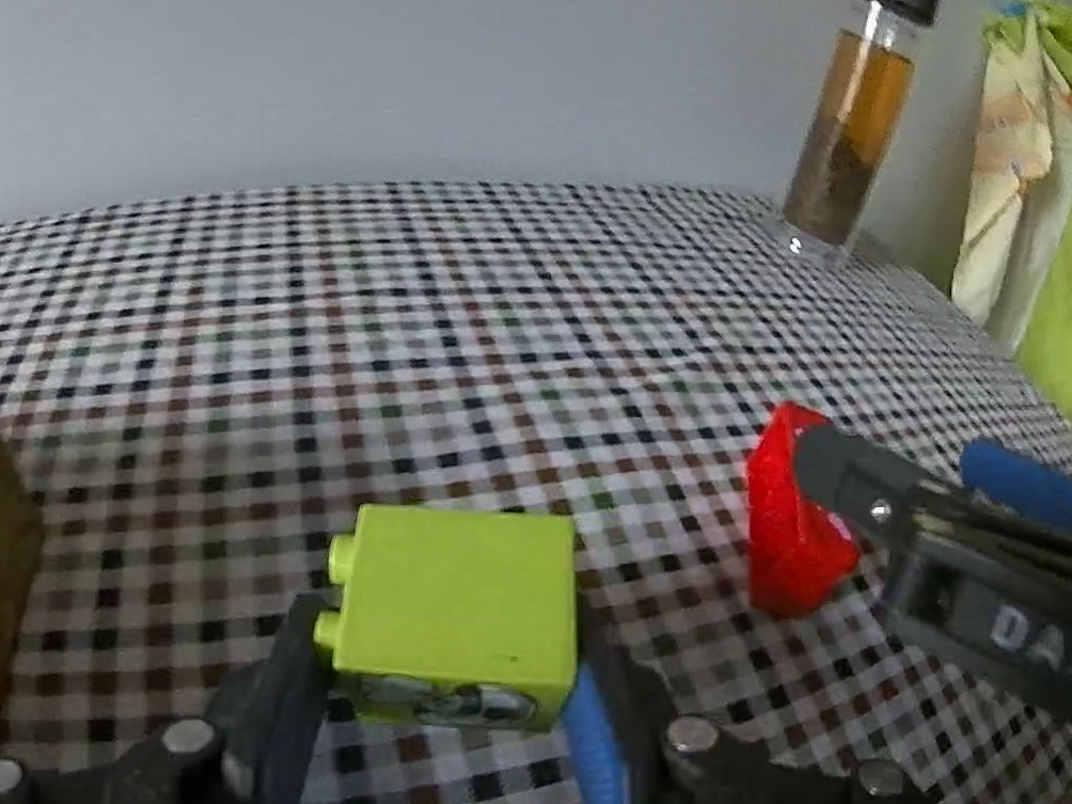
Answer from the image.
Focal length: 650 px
1. If the lime green toy block near (455, 625) were nudged slightly rightward in the image, would it get farther sideways from the red block near (799, 548)?
A. no
B. yes
A. no
2. As the camera sees it, on which side, left or right, is the lime green toy block near (455, 625) free to be touched without a sideways swipe also catching the red block near (799, 548)?
A. left
B. right
A. left
3. To touch the red block near (799, 548), would the camera have to travel farther than the lime green toy block near (455, 625) is from it?
A. yes
B. no
A. yes
